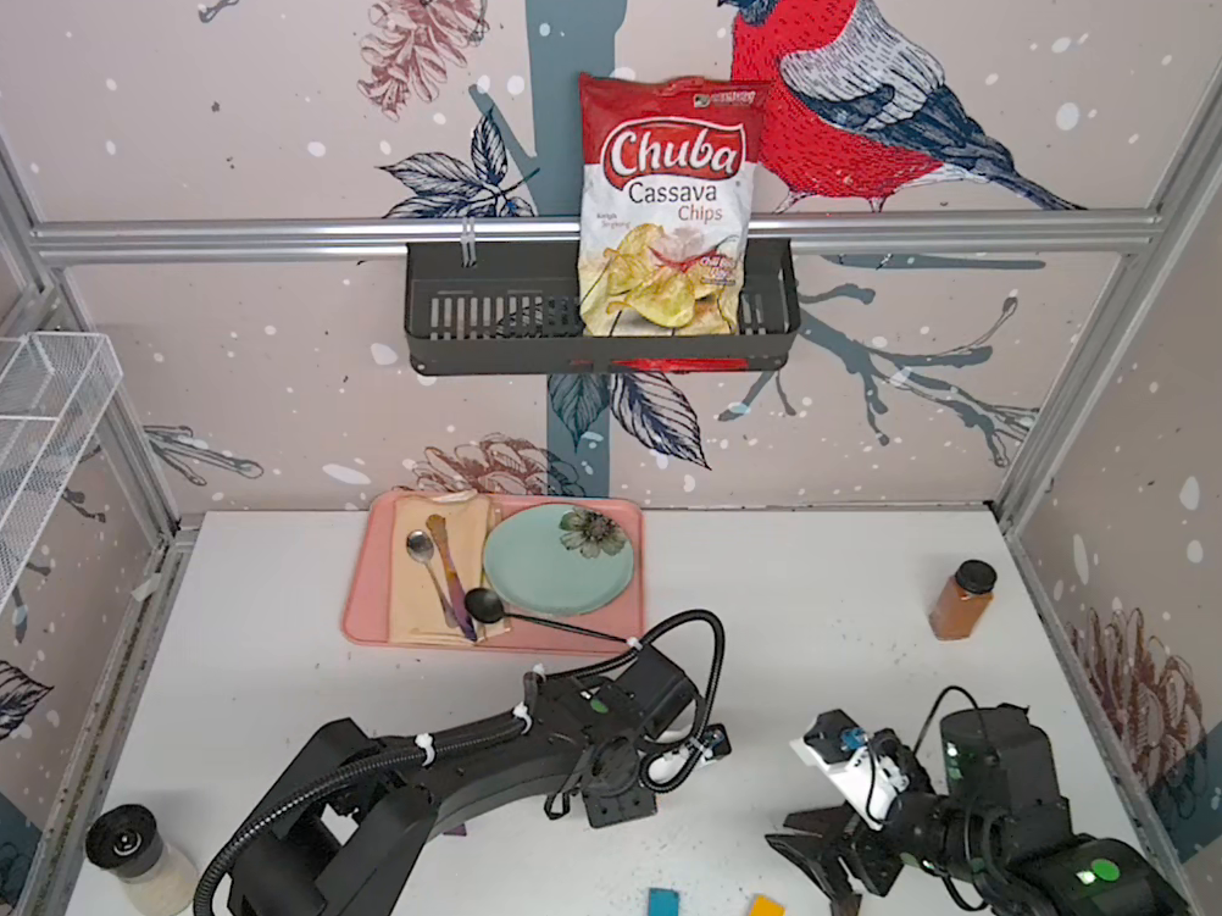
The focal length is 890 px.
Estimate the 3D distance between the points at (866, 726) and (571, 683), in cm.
23.0
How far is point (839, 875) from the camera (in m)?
0.69
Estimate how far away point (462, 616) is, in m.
1.11
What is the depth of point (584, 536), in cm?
118.8
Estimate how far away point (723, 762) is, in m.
0.85
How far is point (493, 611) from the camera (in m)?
1.10
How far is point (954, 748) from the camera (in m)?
0.61
